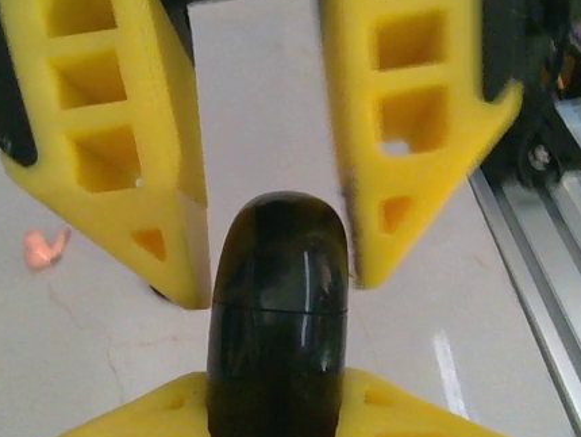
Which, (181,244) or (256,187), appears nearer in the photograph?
(181,244)

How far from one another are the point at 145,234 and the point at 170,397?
0.084ft

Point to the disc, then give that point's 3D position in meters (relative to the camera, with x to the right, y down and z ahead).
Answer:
(279, 337), at (-0.002, 0.015, 0.070)

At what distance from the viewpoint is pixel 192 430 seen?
2.84 inches

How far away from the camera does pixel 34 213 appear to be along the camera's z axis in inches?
13.13

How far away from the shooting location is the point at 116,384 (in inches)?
10.53

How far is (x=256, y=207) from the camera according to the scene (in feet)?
0.266

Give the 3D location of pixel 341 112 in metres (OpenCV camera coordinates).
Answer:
(0.008, -0.017, 0.087)

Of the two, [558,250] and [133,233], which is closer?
[133,233]

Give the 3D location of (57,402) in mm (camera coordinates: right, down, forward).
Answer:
(-116, 92, 261)

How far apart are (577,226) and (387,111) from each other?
0.302 m

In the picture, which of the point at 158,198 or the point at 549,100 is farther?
the point at 549,100

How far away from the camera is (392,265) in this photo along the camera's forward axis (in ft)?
0.289

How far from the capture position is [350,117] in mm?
81

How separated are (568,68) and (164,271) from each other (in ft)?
1.456

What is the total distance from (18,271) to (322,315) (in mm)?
288

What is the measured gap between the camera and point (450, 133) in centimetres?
8.2

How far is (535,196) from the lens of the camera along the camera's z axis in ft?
1.163
